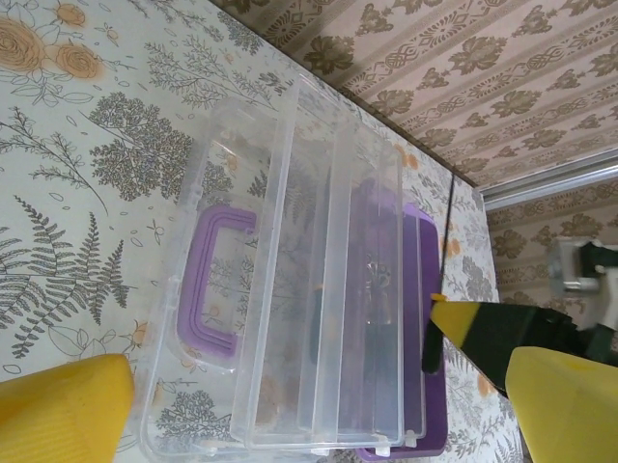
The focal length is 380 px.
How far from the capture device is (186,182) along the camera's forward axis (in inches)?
12.82

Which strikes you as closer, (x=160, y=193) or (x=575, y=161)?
(x=160, y=193)

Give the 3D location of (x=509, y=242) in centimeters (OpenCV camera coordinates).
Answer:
(44.3, 2.4, 84.0)

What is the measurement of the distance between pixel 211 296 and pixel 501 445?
1.954ft

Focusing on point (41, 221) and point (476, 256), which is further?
point (476, 256)

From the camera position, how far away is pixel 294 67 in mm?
472

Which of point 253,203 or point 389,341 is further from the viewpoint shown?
point 253,203

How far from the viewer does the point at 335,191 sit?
0.924 feet

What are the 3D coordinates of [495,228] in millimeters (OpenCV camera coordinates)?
(427, -9, 872)

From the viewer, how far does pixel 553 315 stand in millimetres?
246

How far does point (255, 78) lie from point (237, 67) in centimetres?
2.4

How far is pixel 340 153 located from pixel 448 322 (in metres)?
0.151

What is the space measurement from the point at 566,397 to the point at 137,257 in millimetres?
277

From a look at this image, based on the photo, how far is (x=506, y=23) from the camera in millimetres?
451

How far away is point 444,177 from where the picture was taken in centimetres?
72.1

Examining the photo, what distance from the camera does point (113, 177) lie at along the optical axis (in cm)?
28.3

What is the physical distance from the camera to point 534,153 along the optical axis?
2.392ft
